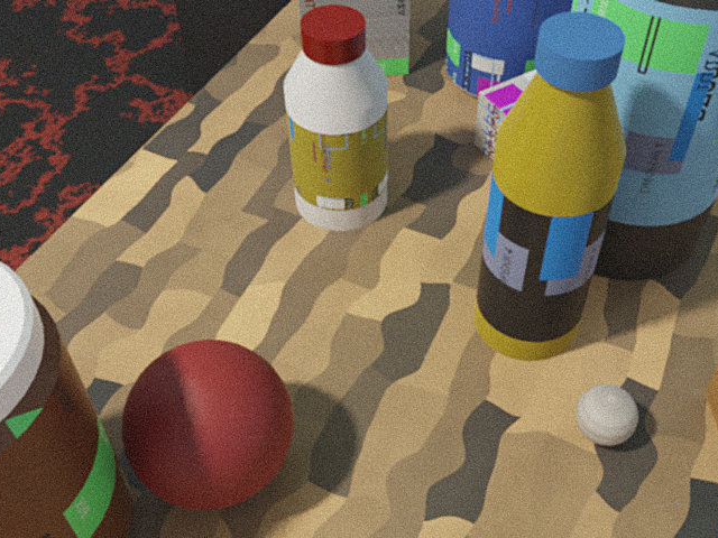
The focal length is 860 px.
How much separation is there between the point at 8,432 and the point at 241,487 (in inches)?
3.80

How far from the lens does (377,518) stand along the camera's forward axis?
35.2 centimetres

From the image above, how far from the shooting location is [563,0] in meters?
0.484

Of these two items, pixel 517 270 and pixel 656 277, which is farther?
pixel 656 277

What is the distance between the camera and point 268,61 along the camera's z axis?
565 millimetres

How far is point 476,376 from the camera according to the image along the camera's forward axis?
0.398 m

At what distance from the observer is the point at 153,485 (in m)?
0.325

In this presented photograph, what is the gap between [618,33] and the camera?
0.300m

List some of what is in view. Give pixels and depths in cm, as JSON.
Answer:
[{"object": "ball", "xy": [208, 424], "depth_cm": 31.3}, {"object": "bottle", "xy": [337, 121], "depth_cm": 40.6}]

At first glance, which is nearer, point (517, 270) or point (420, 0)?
point (517, 270)

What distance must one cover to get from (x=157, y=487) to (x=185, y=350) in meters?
0.052

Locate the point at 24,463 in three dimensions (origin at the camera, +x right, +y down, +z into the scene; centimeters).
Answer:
(-10.1, 5.9, 26.4)

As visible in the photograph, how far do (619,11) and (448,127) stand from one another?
18.8cm

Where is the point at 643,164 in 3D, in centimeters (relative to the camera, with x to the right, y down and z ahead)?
(12.6, -4.6, 37.7)

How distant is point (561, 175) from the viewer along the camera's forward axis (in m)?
0.317

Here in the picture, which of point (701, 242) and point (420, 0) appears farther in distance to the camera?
point (420, 0)

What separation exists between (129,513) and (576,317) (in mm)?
209

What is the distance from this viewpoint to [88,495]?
0.996ft
